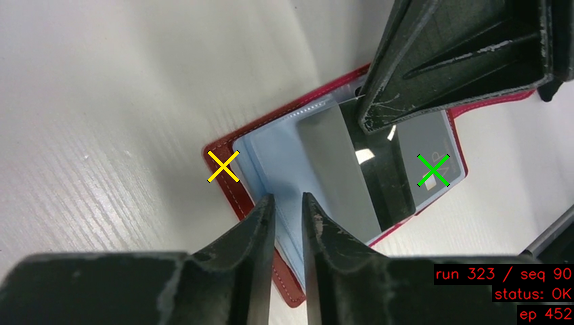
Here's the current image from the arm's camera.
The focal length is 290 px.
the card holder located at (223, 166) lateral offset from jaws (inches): left: 1.3
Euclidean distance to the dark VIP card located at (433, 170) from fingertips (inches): 4.1
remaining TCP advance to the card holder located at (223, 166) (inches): 0.5
